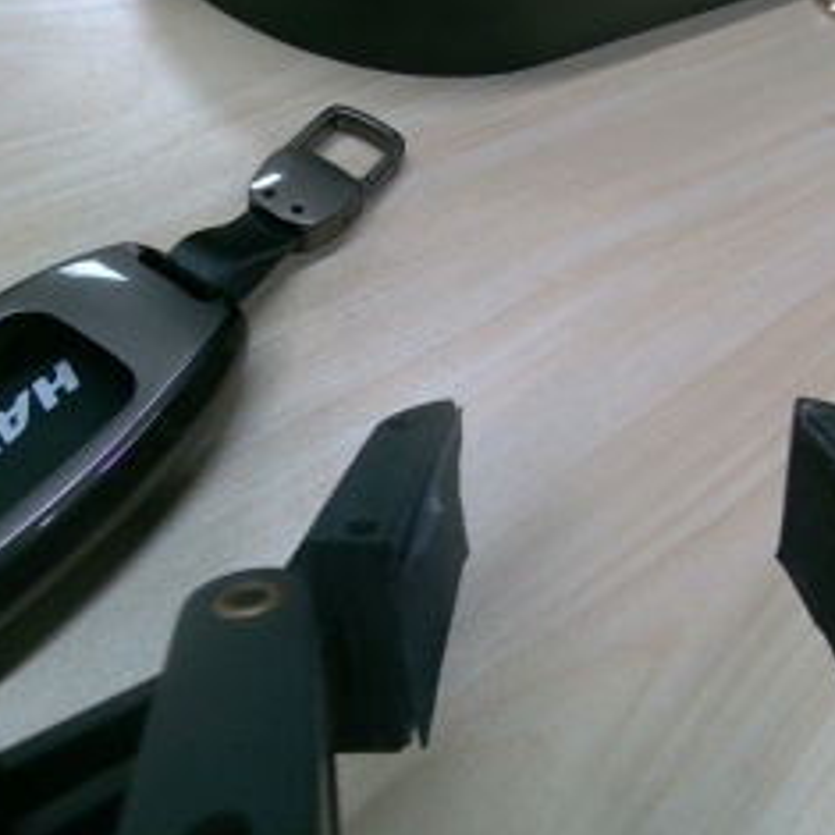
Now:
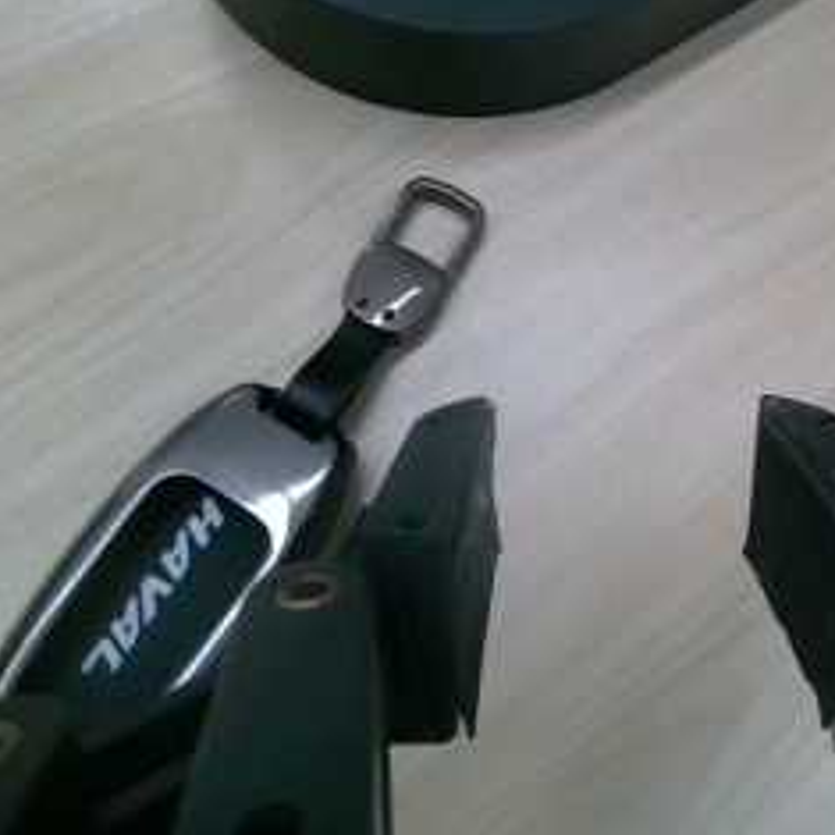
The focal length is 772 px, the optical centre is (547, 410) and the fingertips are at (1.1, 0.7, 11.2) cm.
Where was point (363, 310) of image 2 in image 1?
[270, 201]
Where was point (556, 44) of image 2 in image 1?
[488, 5]
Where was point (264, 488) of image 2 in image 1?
[136, 335]
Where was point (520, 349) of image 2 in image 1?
[434, 271]
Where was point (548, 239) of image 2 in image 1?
[467, 181]
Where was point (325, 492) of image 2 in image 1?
[209, 350]
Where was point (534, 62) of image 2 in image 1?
[464, 19]
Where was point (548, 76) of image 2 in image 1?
[476, 38]
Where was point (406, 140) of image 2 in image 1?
[326, 82]
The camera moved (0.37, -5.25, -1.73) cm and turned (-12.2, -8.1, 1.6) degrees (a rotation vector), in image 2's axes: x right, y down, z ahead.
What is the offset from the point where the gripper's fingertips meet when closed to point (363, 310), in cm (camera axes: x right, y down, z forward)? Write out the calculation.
In image 1: (270, 201)
Lens distortion: small
Without the rotation = (270, 201) rotated by (12.2, 8.1, -1.6) degrees = (363, 31)
Parallax in y = 31 - 310 = -279 px
Pixels from centre = 31 - 410 = -379 px
Depth = (focal length · move down - pixels from centre · move ahead) / parallax = (772 · (-5.25) - (-379) · (-1.73)) / (-279) = (-4053 - 655.67) / (-279) = -4708.67 / (-279) = 16.9 cm
Right of the camera = (x - centre x) · depth / focal length = (363 - 547) · 16.9 / 772 = -4.0 cm
Down from the camera = (y - centre y) · depth / focal length = (310 - 410) · 16.9 / 772 = -2.2 cm
Offset = (right, down, depth) - fingertips = (-4.0, -2.2, 16.9) - (1.1, 0.7, 11.2) = (-5.1, -2.9, 5.7) cm
Is that point where the fingertips would close? no
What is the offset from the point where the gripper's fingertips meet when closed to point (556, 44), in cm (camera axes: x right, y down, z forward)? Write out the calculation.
In image 1: (488, 5)
Lens distortion: small
Without the rotation = (488, 5) rotated by (12.2, 8.1, -1.6) degrees = (582, -233)
Parallax in y = -233 - 44 = -277 px
Pixels from centre = -233 - 410 = -643 px
Depth = (focal length · move down - pixels from centre · move ahead) / parallax = (772 · (-5.25) - (-643) · (-1.73)) / (-277) = (-4053 - 1112.39) / (-277) = -5165.39 / (-277) = 18.6 cm
Right of the camera = (x - centre x) · depth / focal length = (556 - 547) · 18.6 / 772 = 0.2 cm
Down from the camera = (y - centre y) · depth / focal length = (44 - 410) · 18.6 / 772 = -8.8 cm
Offset = (right, down, depth) - fingertips = (0.2, -8.8, 18.6) - (1.1, 0.7, 11.2) = (-0.9, -9.5, 7.4) cm
Is that point where the fingertips would close? no
